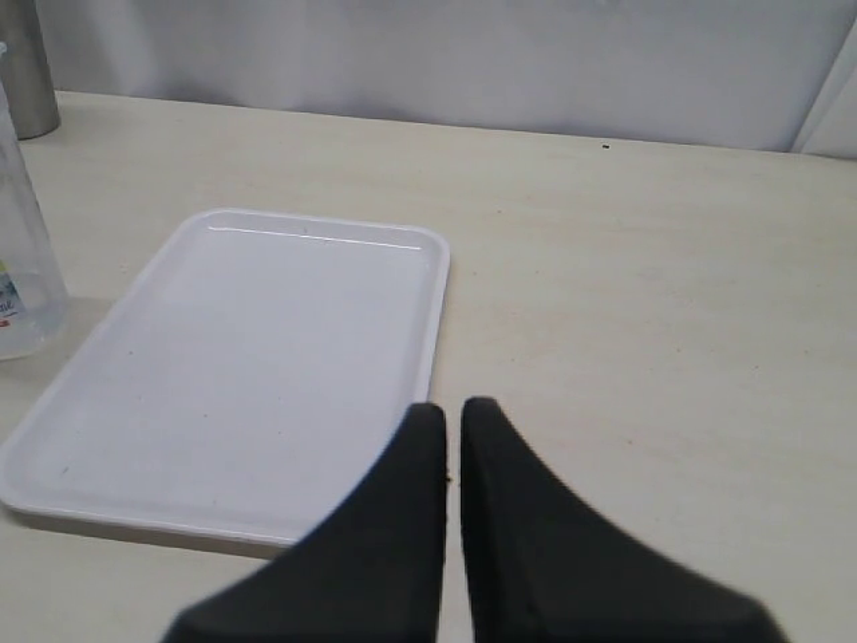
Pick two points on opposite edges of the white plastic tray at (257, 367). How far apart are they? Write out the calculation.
Actual span ~ 20.8 cm
Opposite edges: (77, 352), (427, 397)
Span in pixels = sqrt((427 - 77)**2 + (397 - 352)**2) = 353 px
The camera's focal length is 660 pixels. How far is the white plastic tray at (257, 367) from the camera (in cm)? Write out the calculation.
Distance = focal length * actual span / span in pixels = 660 * 20.8 / 353 = 38.9 cm
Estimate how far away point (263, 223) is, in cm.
51.5
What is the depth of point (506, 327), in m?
0.440
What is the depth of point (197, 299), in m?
0.446
